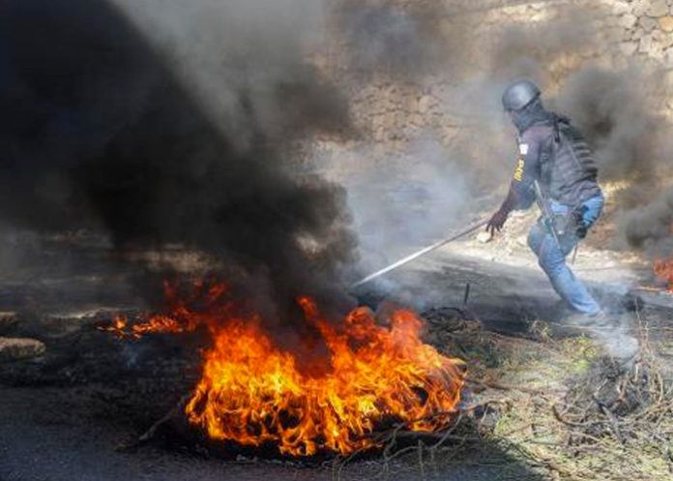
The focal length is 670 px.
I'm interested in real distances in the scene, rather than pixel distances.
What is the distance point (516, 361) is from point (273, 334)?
210 centimetres

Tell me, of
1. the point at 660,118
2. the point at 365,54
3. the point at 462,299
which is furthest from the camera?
the point at 365,54

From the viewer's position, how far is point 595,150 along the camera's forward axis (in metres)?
12.0

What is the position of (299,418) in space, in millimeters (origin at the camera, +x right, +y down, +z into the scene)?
(-222, 1060, 4000)

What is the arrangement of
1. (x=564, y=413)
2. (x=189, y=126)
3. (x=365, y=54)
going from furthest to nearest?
(x=365, y=54) > (x=189, y=126) > (x=564, y=413)

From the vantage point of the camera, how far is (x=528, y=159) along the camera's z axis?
632cm

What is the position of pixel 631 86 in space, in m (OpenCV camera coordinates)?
(5.24, -2.72, 11.90)

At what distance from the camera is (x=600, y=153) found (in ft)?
38.9

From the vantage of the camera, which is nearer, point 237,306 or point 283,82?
point 237,306

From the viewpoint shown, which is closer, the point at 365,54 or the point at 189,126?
the point at 189,126

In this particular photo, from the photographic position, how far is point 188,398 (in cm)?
405

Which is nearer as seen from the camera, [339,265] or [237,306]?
[237,306]

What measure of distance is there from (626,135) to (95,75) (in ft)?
30.8

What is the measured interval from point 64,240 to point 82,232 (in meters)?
0.80

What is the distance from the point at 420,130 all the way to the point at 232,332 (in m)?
10.7

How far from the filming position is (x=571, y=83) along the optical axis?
12328mm

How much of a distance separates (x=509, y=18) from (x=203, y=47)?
30.4 ft

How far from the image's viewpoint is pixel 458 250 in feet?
34.9

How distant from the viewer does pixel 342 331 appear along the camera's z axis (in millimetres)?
4590

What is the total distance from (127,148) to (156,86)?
0.60 metres

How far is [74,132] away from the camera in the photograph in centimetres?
528

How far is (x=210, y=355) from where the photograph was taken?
4.44 m

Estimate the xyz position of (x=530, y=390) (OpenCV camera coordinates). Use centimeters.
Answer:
(136, 105, 471)
